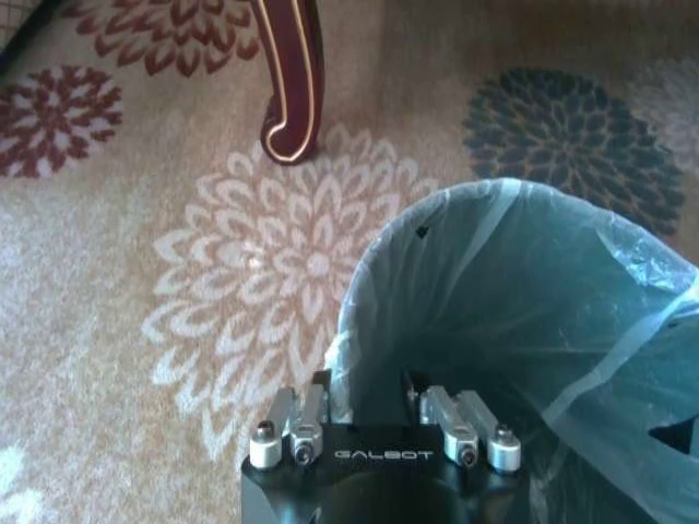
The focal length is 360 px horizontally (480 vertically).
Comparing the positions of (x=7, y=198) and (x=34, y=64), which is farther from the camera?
(x=34, y=64)

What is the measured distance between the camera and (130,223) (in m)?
0.567

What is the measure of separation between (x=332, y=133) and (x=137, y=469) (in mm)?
497

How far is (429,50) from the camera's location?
79.1 cm

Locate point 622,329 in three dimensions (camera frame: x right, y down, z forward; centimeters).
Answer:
(16.9, 3.2, 22.1)

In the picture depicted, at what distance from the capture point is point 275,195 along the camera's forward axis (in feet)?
1.978

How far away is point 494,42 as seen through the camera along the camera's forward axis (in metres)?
0.810

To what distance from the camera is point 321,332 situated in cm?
49.7

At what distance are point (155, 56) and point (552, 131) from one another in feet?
2.728

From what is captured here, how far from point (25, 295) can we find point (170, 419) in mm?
273

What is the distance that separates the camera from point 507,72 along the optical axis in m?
0.762

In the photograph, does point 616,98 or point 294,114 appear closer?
point 294,114

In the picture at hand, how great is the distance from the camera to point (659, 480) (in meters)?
0.215

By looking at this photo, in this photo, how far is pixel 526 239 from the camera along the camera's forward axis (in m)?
0.220

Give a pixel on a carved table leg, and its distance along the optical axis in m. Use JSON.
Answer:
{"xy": [294, 82], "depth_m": 0.541}

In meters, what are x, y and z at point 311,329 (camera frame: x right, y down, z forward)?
(-0.059, 0.070, 0.501)

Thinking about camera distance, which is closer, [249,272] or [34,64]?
[249,272]

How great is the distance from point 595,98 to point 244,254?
0.737 metres
